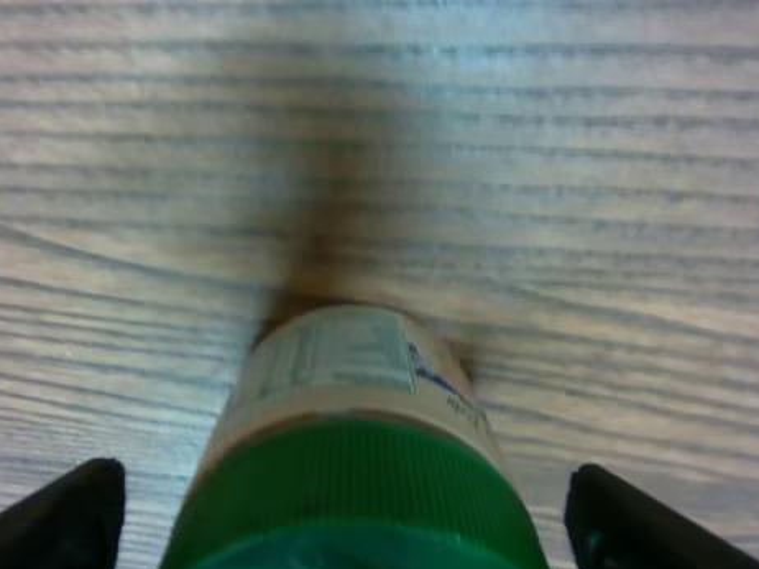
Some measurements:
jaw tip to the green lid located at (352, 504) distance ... 1.0 inches.
